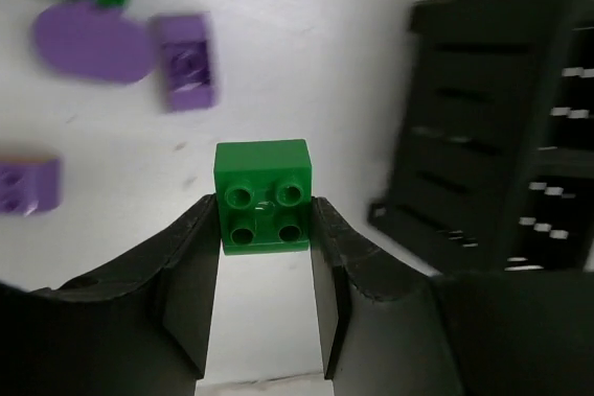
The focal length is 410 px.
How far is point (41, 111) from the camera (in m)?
0.248
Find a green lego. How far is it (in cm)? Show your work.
Location: (261, 178)
Opposite edges: (261, 142), (266, 252)
Apparent size = sqrt((266 - 261)^2 + (252 - 142)^2) = 110 px
True size ≈ 3.9 cm
Depth = focal length * true size / apparent size = 410 * 3.9 / 110 = 14.5 cm
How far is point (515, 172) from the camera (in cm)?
23.8
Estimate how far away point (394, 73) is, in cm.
33.8
